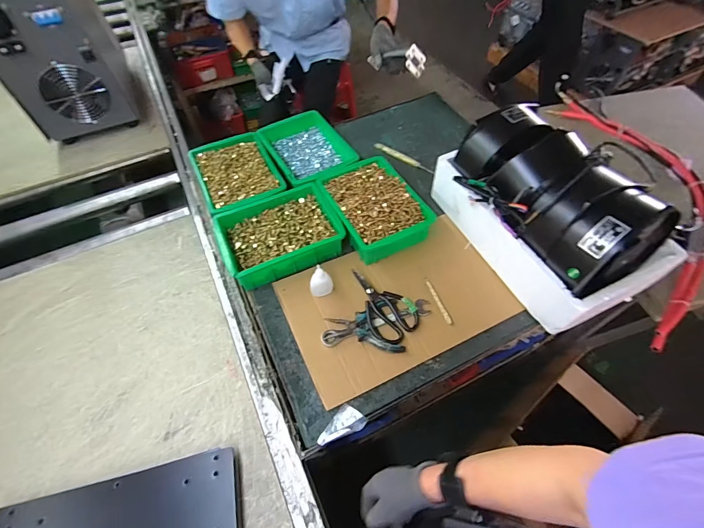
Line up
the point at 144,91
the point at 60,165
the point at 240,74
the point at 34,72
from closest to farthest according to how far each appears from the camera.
1. the point at 34,72
2. the point at 60,165
3. the point at 144,91
4. the point at 240,74

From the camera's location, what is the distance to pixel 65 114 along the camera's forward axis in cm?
97.1

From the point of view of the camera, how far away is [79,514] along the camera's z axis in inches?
20.89

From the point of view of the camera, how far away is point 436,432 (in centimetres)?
112.8

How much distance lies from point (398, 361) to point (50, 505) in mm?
585

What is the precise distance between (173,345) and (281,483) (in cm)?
33.1

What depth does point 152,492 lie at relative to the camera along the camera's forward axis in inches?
21.78

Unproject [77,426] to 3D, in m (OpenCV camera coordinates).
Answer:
(-0.475, 0.282, 0.602)

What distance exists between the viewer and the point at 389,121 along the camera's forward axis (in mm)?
1086

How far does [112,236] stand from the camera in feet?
2.871

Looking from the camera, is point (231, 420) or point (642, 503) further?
point (231, 420)

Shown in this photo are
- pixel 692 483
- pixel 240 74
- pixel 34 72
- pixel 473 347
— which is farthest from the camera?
pixel 240 74

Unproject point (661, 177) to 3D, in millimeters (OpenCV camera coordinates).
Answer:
(868, -242, 975)

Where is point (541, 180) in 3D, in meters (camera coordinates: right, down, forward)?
(0.347, -0.152, 0.635)

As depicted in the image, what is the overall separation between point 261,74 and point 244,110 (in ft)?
3.587

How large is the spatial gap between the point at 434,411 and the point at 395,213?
2.420 ft

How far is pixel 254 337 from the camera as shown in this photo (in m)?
0.686

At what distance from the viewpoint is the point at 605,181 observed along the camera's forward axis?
0.585 metres

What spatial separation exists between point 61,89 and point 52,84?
0.067ft

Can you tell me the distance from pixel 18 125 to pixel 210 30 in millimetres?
1508

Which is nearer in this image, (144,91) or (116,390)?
(116,390)

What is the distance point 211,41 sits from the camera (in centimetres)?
220.7

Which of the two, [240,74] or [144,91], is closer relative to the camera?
[144,91]
